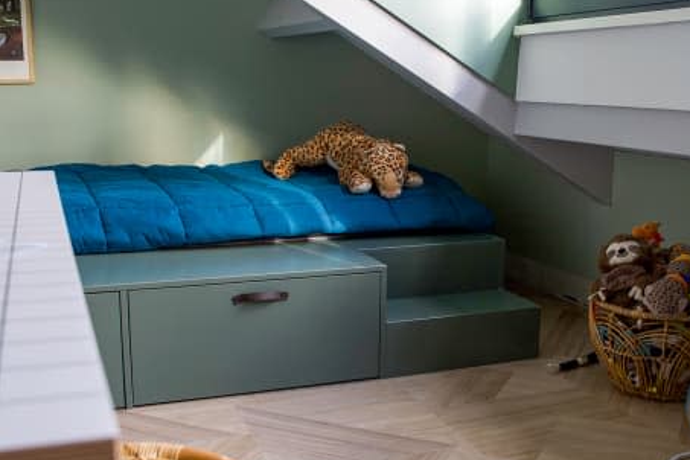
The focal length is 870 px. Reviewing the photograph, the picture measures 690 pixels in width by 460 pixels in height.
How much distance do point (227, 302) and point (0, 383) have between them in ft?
6.79

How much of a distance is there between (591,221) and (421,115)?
48.6 inches

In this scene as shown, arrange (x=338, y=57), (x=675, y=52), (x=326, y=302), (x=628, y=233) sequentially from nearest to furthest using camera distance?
1. (x=675, y=52)
2. (x=326, y=302)
3. (x=628, y=233)
4. (x=338, y=57)

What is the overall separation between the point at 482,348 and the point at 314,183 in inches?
38.0

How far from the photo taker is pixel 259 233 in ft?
9.97

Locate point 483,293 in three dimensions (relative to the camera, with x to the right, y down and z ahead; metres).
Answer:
(0.51, 0.23, 3.17)

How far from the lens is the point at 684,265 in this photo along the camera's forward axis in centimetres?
257

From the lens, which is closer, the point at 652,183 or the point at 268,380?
the point at 268,380

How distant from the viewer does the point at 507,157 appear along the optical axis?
4294 mm

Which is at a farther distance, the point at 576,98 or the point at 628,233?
the point at 628,233

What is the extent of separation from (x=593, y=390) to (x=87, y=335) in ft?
7.61

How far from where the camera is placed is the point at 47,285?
778 millimetres

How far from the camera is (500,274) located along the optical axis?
3216 millimetres

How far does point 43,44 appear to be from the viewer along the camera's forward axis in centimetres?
392

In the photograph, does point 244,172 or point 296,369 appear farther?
point 244,172

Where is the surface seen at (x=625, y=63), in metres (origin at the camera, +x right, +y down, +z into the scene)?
(0.81, -0.48, 2.49)

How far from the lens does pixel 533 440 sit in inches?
92.2

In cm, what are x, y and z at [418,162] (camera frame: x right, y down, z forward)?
(38, -35, 444)

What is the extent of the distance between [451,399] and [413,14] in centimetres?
125

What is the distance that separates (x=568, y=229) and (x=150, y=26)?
2.10 metres

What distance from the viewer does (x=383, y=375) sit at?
9.22ft

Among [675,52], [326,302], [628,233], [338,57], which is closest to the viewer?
[675,52]

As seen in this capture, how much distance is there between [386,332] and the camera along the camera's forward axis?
2.80 metres
